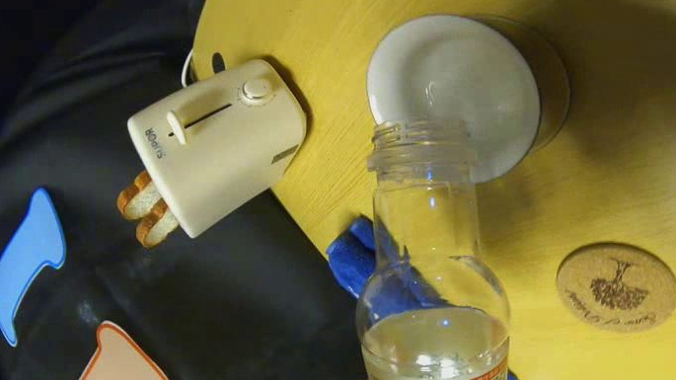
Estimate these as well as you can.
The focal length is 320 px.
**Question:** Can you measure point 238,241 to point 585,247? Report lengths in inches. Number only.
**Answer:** 18.2

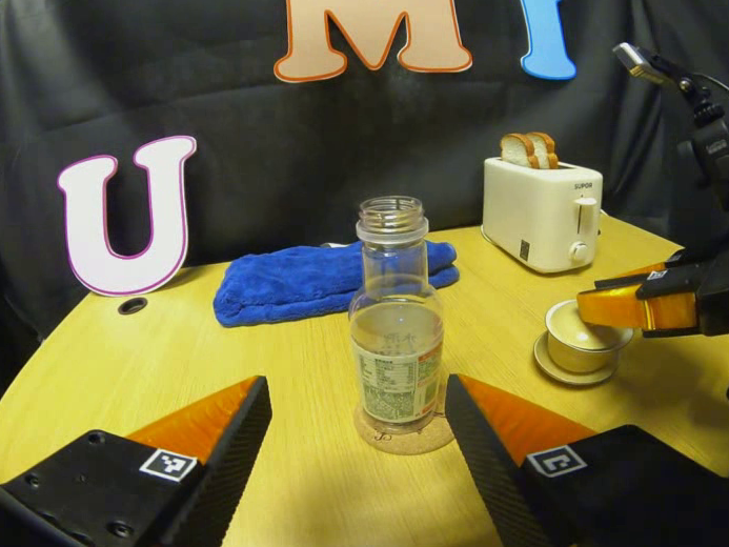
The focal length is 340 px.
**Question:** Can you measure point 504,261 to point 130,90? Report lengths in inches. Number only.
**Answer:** 27.5

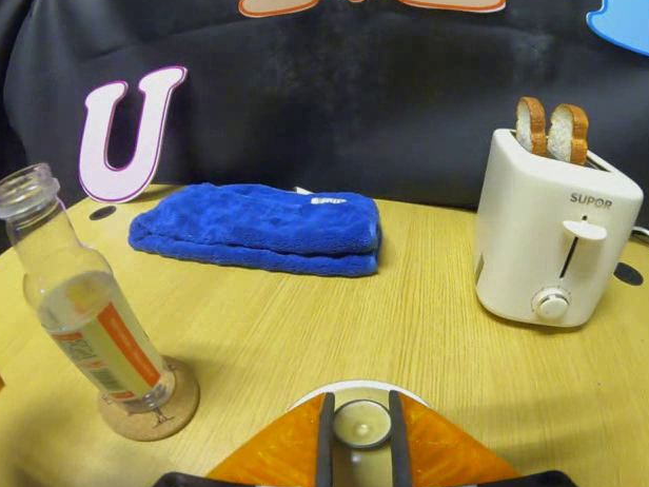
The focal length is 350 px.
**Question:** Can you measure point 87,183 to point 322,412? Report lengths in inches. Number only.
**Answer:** 28.1

